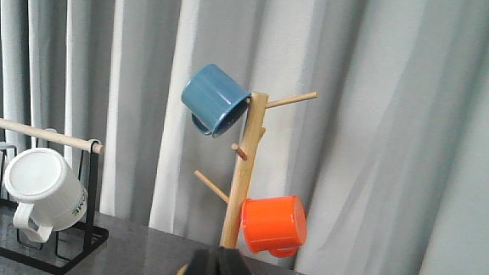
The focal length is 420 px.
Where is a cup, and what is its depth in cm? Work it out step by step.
Pixel: (216, 101)
Endpoints: (189, 82), (236, 121)
Apparent span = √((236 - 189)² + (121 - 82)²) = 61 px
True span ≈ 8.1 cm
Distance from the camera = focal length · true span / apparent span = 420 · 8.1 / 61 = 55.8 cm
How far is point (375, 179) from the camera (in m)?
0.61
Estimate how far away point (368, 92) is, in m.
0.59
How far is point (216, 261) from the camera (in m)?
0.10
